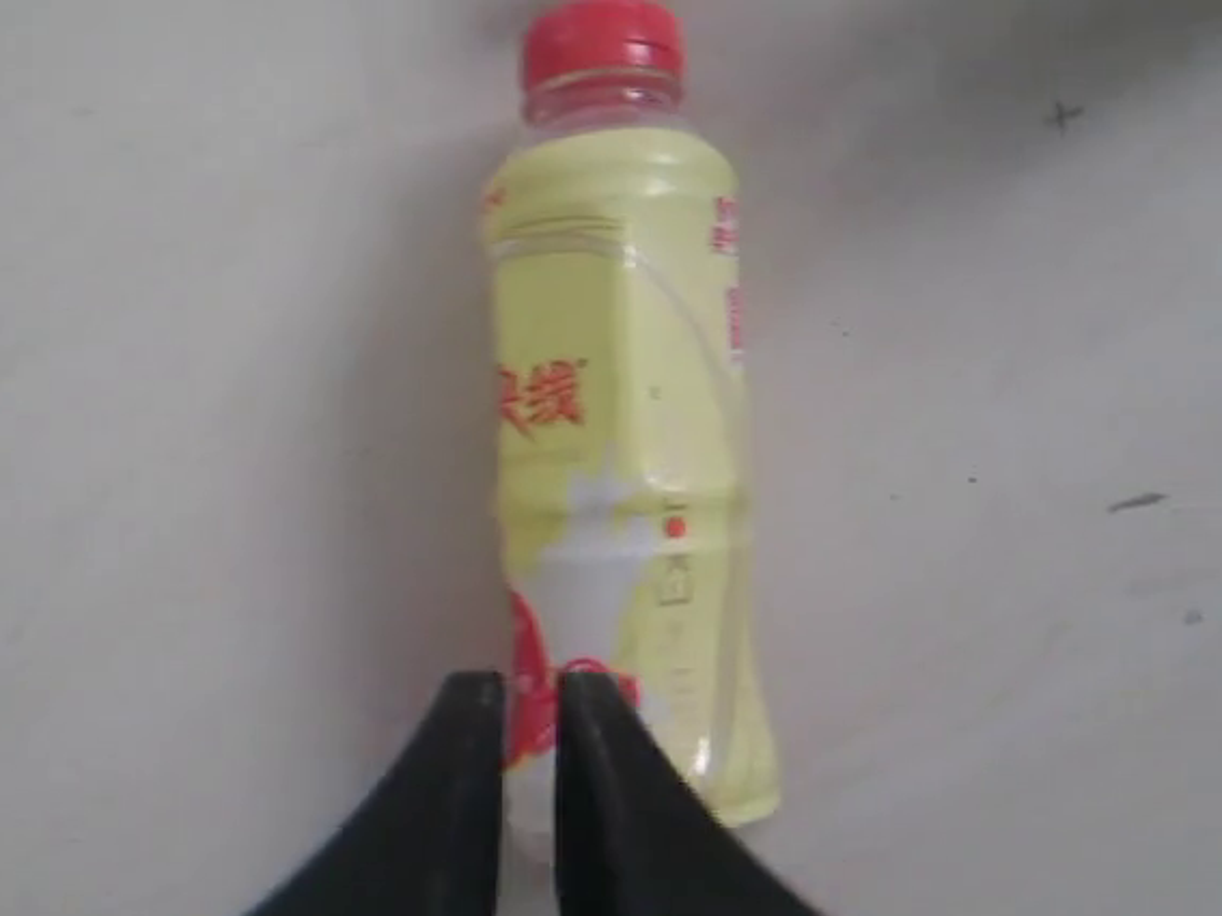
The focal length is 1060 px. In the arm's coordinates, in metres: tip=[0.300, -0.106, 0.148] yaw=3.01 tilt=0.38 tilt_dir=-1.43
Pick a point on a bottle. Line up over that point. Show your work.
Bottle: at (611, 214)
Going straight down, the gripper lands at: (588, 616)
Gap right in the picture ≈ 0.004 m
Gap up in the picture ≈ 0.088 m
Picture right, in the arm's axes = (cos(yaw), sin(yaw)) = (cos(3.01), sin(3.01)) = (-0.991, 0.131)
Picture up, in the arm's axes = (-sin(yaw), cos(yaw)) = (-0.131, -0.991)
Move = gap right × picture right + gap up × picture up = 0.004 × (-0.991, 0.131) + 0.088 × (-0.131, -0.991) = (-0.015, -0.087) m
Target = tip + move = (0.300, -0.106) + (-0.015, -0.087) = (0.285, -0.193) m
Length of the move = √((-0.015)² + (-0.087)²) = 0.088 m
Lined up to begin with (within 0.02 m)? 0.088 ≥ 0.02, so no
